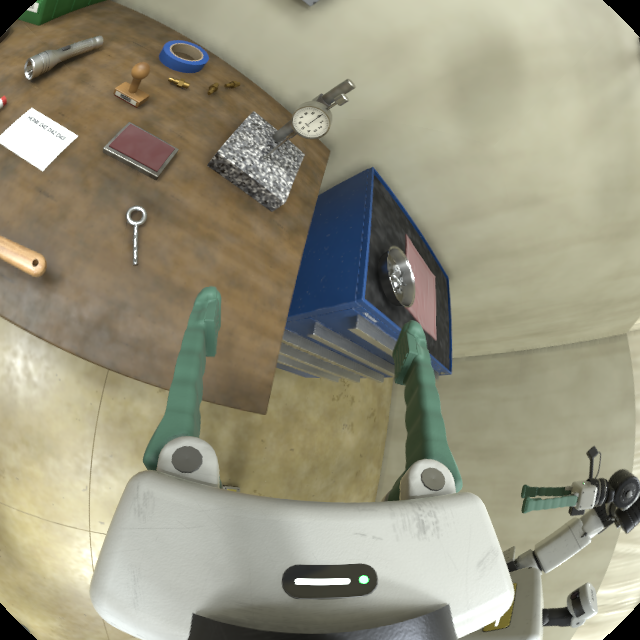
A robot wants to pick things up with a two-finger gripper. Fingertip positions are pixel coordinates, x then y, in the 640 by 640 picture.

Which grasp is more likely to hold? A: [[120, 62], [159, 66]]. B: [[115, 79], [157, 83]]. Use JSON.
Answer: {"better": "B", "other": "misses"}

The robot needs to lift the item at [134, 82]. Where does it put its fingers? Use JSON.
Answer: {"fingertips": [[127, 74], [148, 84]]}

